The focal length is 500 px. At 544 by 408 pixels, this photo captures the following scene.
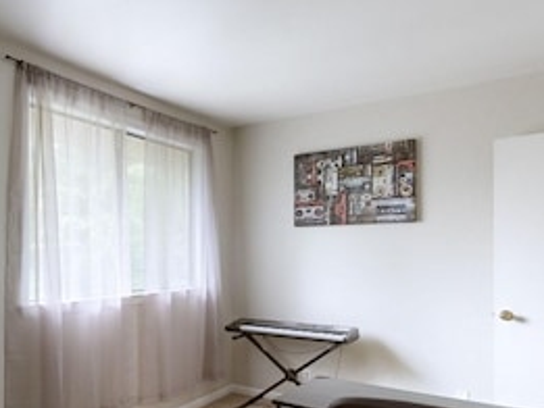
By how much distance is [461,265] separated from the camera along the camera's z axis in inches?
155

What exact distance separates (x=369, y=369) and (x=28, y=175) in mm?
2968

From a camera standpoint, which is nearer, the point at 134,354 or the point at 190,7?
the point at 190,7

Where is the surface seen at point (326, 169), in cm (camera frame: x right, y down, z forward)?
(37, -26, 437)

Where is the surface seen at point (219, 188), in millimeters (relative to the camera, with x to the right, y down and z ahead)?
(-502, -130, 4544)

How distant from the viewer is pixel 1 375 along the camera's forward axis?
2320mm

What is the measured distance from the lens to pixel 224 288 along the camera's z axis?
14.7 ft

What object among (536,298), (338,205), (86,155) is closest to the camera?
(86,155)

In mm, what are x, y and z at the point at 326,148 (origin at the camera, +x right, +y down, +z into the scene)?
(373, -427, 4398)

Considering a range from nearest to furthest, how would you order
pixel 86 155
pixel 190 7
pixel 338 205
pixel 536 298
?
pixel 190 7 → pixel 86 155 → pixel 536 298 → pixel 338 205

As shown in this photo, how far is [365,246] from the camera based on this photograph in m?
4.23

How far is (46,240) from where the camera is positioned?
2613mm

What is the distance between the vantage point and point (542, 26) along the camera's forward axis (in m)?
3.11

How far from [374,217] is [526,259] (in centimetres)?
100

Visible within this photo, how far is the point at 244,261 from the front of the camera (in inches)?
184

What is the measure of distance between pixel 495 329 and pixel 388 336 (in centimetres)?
69

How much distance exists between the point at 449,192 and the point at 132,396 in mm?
2651

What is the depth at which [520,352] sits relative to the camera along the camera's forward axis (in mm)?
3576

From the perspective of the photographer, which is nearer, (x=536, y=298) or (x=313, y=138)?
(x=536, y=298)

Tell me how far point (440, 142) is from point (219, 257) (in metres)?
1.83

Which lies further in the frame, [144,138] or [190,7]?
[144,138]

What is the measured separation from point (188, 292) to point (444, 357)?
6.20 feet

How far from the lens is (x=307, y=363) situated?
166 inches
